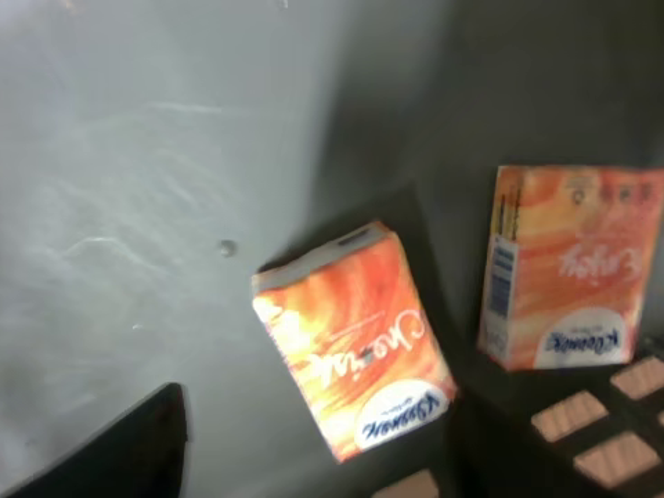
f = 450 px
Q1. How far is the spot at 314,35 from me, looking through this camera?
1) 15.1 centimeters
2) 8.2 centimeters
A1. 1

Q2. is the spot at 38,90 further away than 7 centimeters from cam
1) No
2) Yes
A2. 2

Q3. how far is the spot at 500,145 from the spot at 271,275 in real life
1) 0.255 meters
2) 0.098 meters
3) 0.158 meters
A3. 2

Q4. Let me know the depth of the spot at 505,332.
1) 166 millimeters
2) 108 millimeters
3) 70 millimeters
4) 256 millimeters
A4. 1

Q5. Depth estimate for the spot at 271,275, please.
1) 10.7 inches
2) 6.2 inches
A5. 2

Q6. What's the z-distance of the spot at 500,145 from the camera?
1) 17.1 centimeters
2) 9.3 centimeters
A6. 1

